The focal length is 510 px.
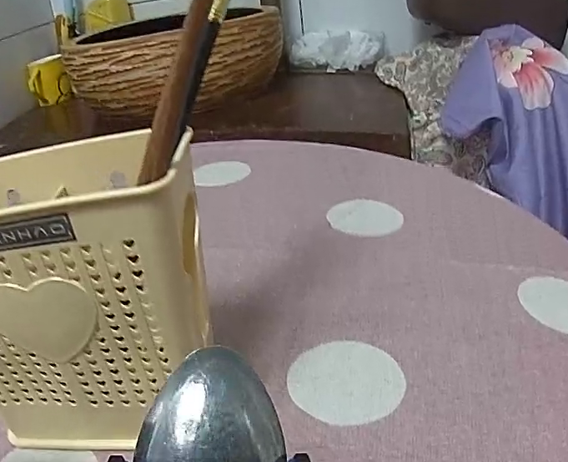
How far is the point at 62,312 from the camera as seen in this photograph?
0.20 metres

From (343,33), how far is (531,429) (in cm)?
91.8

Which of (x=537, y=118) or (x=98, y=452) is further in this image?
(x=537, y=118)

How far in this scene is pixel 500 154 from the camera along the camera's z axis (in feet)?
1.99

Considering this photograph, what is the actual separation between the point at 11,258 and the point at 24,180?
2.76 inches

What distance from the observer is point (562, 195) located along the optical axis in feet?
1.90

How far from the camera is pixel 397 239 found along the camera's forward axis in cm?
43.2

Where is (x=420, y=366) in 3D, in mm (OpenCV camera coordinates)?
(86, 80, 303)

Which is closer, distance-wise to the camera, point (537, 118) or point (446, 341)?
point (446, 341)

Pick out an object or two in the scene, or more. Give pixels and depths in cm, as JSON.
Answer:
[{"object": "oval all-metal spoon", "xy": [208, 454], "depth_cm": 10.7}]

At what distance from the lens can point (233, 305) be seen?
0.36 m

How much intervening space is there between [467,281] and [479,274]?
0.057 ft

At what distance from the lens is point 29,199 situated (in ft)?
0.81

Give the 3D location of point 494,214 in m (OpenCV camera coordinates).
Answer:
(0.201, -0.023, 0.466)

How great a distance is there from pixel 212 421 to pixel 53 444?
0.662ft

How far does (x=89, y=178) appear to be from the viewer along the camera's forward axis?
24.5 cm

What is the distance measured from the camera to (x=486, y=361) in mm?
302

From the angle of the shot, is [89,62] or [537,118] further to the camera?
[89,62]
